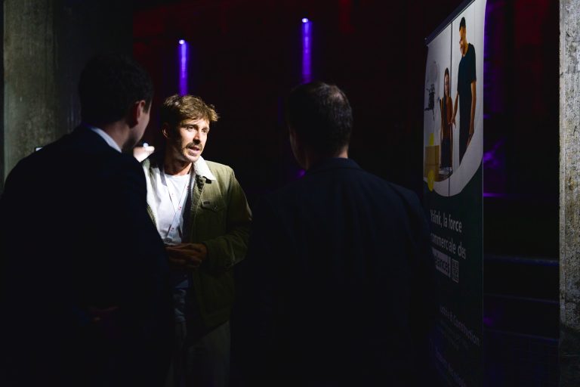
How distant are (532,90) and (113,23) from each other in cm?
460

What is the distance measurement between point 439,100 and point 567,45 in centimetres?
73

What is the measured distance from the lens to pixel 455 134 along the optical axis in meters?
2.57

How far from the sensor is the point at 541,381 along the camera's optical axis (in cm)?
272

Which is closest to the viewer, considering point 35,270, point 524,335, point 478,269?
point 35,270

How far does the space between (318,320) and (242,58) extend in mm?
6679

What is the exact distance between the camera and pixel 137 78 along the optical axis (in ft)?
4.83

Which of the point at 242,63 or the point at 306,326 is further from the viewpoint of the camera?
the point at 242,63

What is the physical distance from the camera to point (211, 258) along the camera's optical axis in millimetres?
2457

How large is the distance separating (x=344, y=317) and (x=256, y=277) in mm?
275

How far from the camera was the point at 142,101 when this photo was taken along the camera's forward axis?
151 centimetres

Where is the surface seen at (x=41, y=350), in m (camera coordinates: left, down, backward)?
(0.67, 0.42, -1.36)

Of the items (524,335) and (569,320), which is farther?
(524,335)

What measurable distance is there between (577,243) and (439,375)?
1175 mm

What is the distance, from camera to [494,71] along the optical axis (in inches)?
230

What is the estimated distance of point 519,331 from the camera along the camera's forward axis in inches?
157

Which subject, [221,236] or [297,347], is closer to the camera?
[297,347]

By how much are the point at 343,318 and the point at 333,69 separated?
18.8 feet

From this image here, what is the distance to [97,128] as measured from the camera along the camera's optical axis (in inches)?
57.4

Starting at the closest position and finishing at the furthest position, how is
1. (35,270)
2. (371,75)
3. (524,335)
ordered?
(35,270) < (524,335) < (371,75)

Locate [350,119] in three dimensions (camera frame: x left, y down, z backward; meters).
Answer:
(-0.19, -0.23, -1.56)

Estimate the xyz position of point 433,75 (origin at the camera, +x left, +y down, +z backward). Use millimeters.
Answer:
(-857, -703, -3029)

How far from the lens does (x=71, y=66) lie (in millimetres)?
4863
